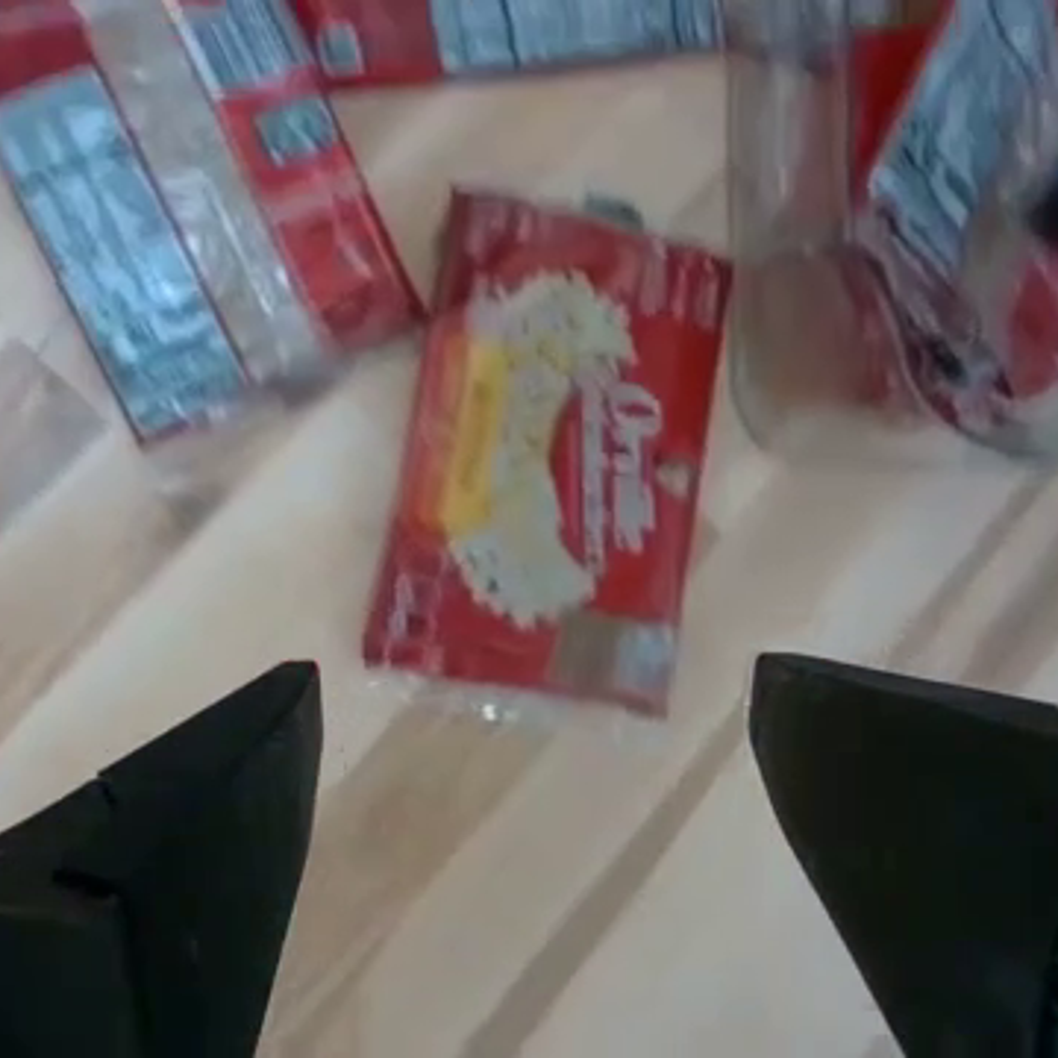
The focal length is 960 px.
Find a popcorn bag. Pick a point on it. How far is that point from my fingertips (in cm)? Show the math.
Where the fingertips would meet: at (534, 704), depth ≈ 11.0 cm
Popcorn bag: at (539, 539), depth ≈ 33.0 cm
Forward = object depth - fingertip depth = 33.0 - 11.0 = 22.0 cm
Right of the fingertips ≈ 2.2 cm
Down from the fingertips ≈ -1.9 cm
Distance = √(forward² + right² + down²) = √(22.0² + 2.2² + (-1.9)²) = 22.2 cm
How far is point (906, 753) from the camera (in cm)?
7.5
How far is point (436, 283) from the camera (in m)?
0.331
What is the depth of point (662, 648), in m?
0.337
